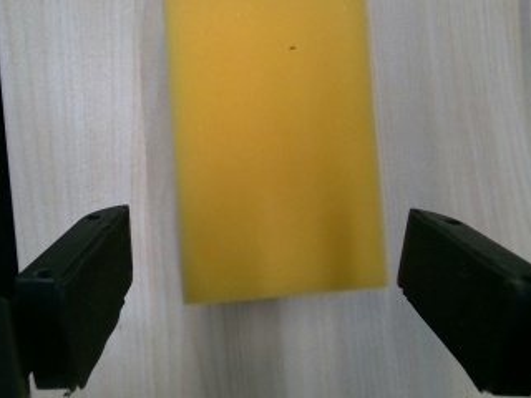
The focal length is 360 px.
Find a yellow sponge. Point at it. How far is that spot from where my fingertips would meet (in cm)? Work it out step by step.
Where the fingertips would meet: at (258, 219), depth ≈ 11.2 cm
Yellow sponge: at (276, 160), depth ≈ 12.1 cm
Forward = object depth - fingertip depth = 12.1 - 11.2 = 0.9 cm
Right of the fingertips ≈ 0.7 cm
Down from the fingertips ≈ -1.9 cm
Straight-line distance = √(forward² + right² + down²) = √(0.9² + 0.7² + (-1.9)²) = 2.2 cm
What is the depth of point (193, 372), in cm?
15.4
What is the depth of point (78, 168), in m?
0.152
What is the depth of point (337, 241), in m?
0.120
